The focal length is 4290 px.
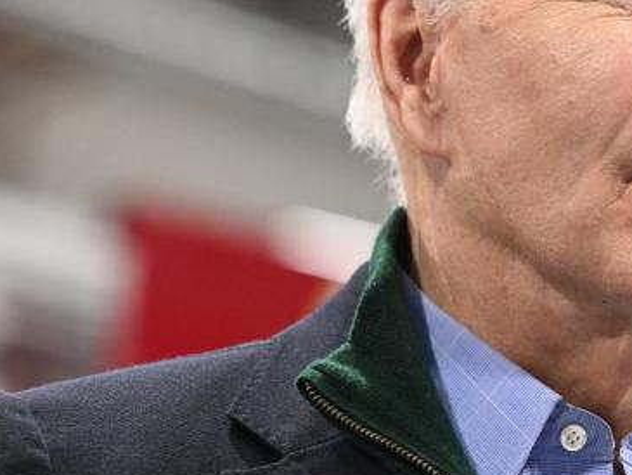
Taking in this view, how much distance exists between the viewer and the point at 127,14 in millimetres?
12674

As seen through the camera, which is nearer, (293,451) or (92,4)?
(293,451)

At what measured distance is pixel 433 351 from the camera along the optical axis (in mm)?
3281

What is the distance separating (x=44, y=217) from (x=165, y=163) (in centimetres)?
432

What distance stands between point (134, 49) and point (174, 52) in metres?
0.19

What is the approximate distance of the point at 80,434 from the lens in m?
2.96

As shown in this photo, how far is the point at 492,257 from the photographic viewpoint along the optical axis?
129 inches

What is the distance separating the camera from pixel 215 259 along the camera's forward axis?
9242 millimetres

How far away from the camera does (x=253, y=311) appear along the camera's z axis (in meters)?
9.17

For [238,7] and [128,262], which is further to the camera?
[238,7]

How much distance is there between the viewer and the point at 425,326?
10.8 ft

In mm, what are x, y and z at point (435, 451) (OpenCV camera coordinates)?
(83, 148, 2967)

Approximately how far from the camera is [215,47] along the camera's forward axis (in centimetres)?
1306

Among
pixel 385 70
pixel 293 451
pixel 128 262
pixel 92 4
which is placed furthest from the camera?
pixel 92 4

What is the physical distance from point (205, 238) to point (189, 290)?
0.46 ft

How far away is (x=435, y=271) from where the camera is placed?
3393 mm

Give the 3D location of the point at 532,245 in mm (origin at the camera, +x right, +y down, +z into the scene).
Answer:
(161, 6, 3196)

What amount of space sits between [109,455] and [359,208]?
11820 mm

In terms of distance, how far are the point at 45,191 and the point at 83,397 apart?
10.1m

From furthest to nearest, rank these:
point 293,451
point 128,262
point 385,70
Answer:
point 128,262, point 385,70, point 293,451

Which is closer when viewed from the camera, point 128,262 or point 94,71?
point 128,262

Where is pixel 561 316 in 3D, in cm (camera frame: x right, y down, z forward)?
(18, 6, 321)

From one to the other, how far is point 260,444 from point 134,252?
20.8ft
